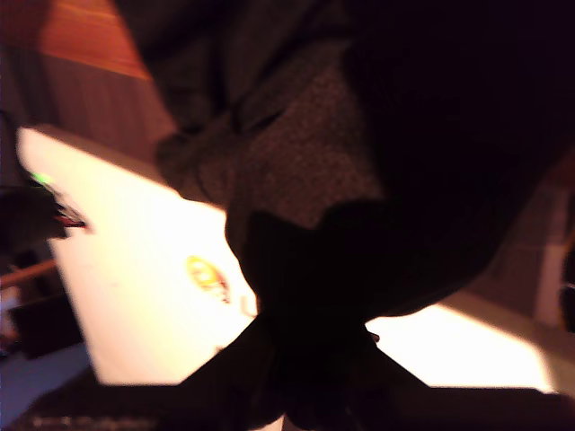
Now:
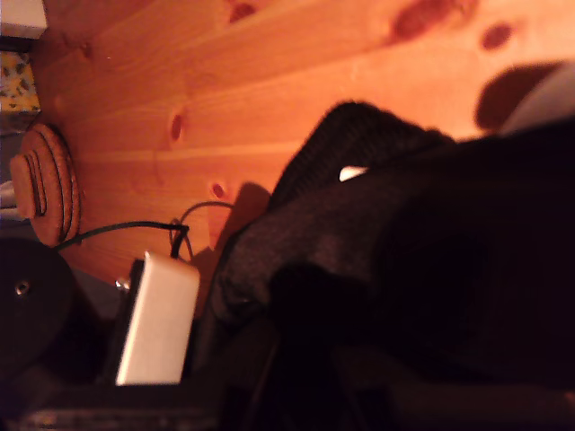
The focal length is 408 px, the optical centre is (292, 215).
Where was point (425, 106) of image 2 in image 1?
out of view
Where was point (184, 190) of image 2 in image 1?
out of view
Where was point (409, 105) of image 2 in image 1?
out of view
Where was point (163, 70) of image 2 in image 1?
out of view
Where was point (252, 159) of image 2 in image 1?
out of view
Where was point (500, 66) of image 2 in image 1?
out of view
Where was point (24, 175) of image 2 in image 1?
out of view
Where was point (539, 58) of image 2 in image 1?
out of view
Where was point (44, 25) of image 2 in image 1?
out of view
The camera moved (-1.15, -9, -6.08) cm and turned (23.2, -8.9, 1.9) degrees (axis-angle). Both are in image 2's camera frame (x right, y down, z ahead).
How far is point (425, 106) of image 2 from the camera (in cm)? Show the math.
In image 1: out of view, so can't triangulate
Depth by eye ≈ 22.8 cm
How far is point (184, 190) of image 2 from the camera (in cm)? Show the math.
In image 1: out of view, so can't triangulate
Depth by eye ≈ 42.2 cm
